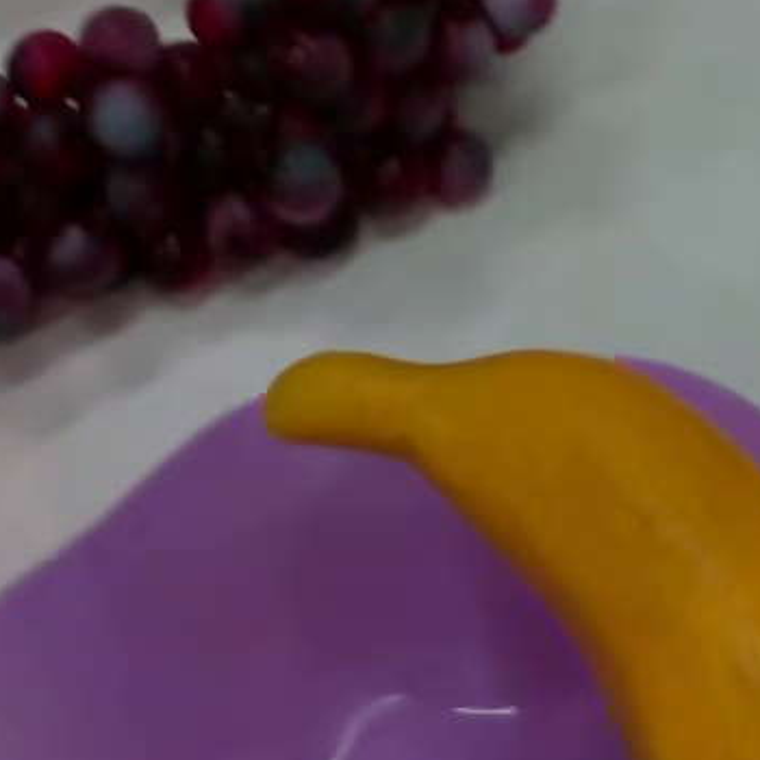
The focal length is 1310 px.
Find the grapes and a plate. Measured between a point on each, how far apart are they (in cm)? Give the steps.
Grapes: pixel (196, 168), depth ≈ 29.9 cm
Plate: pixel (172, 602), depth ≈ 23.9 cm
Difference in the image plane ≈ 8.3 cm
Depth difference = 29.9 - 23.9 = 6.0 cm
Total distance = sqrt(difference in the image plane^2 + depth difference^2) = sqrt(8.3^2 + 6.0^2) = 10.2 cm
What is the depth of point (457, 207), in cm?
32.6
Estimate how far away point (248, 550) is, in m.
0.24
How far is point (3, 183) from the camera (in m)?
0.29
